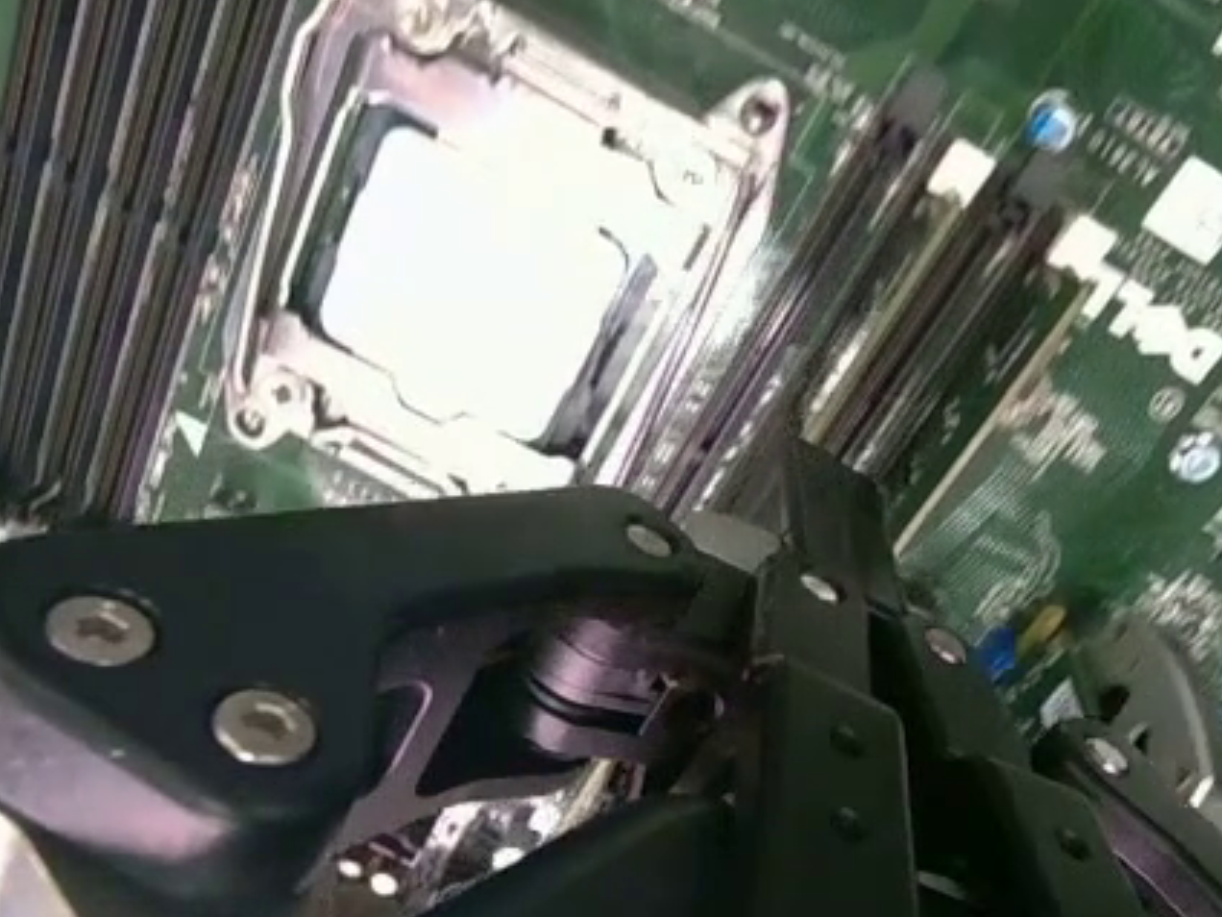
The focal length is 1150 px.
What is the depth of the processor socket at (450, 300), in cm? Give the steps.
Physical size ≈ 8.2 cm
Endpoints: (367, 472), (573, 49)
Size in the image = √((573 − 367)² + (472 − 49)²) = 470 px
Distance = focal length × physical size ÷ size in the image = 1150 × 8.2 ÷ 470 = 20.1 cm
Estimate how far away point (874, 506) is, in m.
0.161
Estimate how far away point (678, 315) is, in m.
0.190
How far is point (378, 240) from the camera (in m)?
0.186
